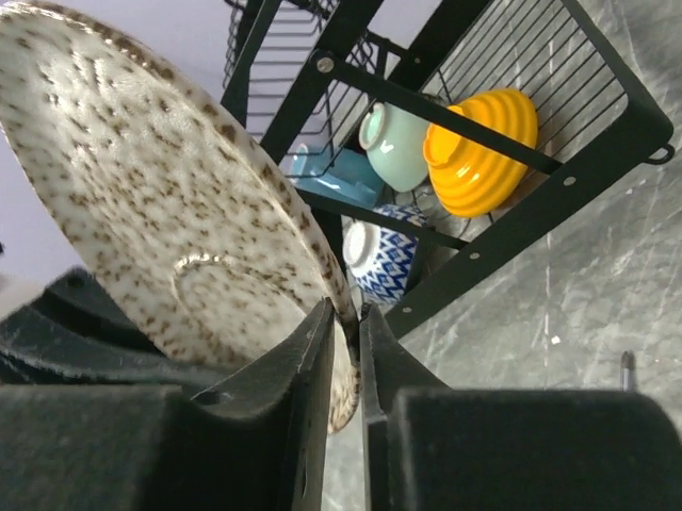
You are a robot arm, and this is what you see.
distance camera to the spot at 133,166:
15.8 cm
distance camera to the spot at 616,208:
32.6 cm
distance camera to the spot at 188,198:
15.7 cm
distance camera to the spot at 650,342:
28.4 cm
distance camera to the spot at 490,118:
38.4 cm
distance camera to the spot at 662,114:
27.8 cm
